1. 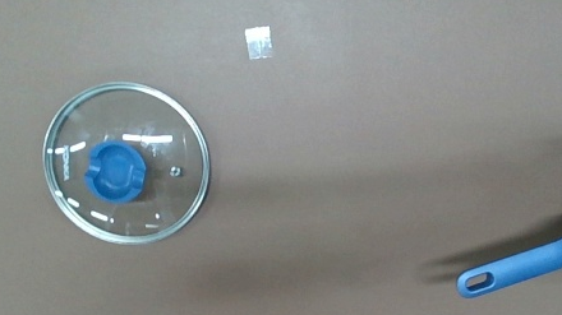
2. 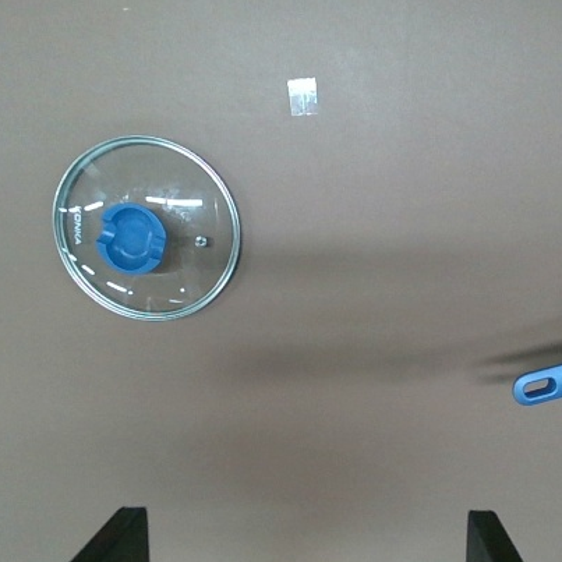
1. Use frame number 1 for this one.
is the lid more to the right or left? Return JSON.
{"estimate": "left"}
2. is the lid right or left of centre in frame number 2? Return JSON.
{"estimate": "left"}
